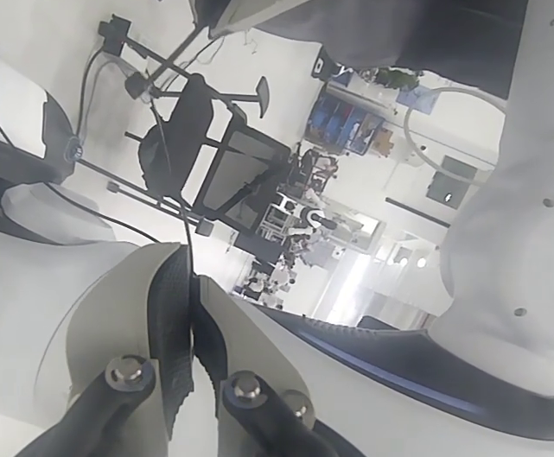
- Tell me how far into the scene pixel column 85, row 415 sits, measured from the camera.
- 0.2 ft
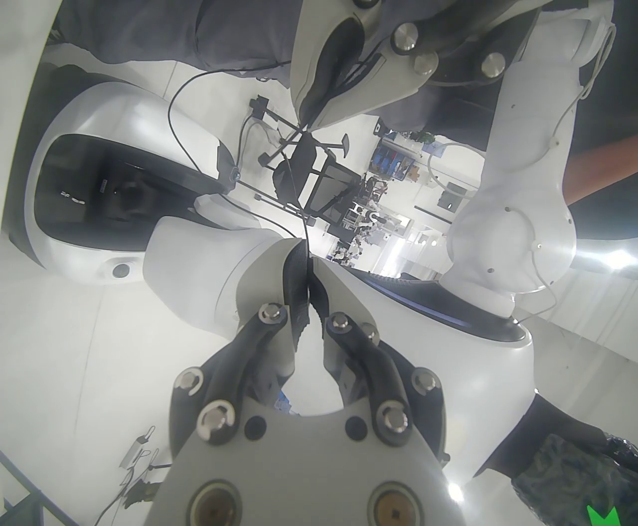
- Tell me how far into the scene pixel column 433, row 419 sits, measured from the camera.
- 0.2 ft
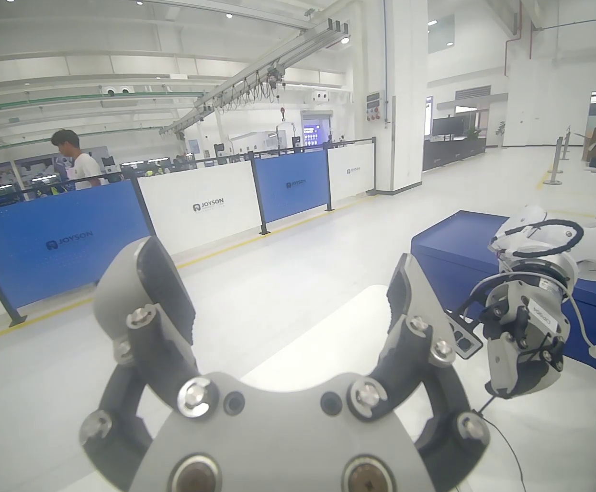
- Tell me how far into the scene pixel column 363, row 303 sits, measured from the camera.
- 2.4 ft
